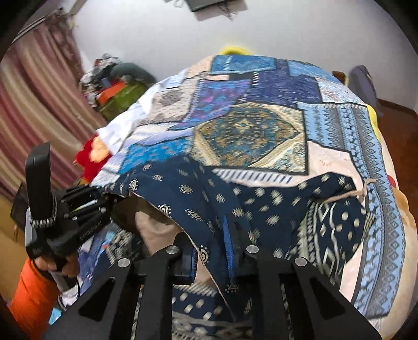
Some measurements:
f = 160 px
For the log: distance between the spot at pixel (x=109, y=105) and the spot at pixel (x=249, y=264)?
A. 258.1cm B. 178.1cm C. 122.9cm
B. 178.1cm
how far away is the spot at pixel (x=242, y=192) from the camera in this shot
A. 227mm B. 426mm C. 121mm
A. 227mm
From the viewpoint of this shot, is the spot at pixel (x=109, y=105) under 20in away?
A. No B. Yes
A. No
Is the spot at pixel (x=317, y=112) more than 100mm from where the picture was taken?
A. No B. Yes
B. Yes
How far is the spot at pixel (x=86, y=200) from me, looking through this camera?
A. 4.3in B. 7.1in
B. 7.1in
